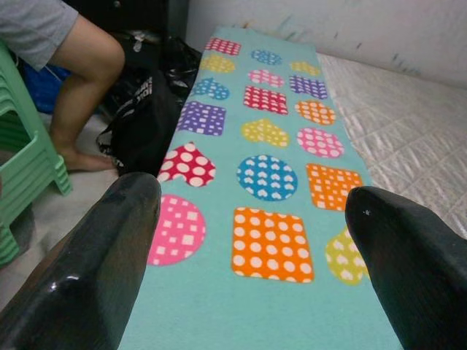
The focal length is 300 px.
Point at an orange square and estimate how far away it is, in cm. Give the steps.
Pixel: (270, 243)
Opposite edges: (233, 240), (309, 249)
Size in pixels = sqrt((309 - 233)^2 + (249 - 240)^2) = 77 px
Real size: about 13.6 cm
Distance from the camera = focal length * real size / size in pixels = 300 * 13.6 / 77 = 53.0 cm
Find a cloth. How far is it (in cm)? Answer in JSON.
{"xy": [34, 25], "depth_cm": 68.5}
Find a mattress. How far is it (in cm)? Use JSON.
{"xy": [406, 122], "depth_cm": 101.9}
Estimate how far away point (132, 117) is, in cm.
99.9
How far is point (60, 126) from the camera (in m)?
0.900
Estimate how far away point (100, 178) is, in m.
1.090
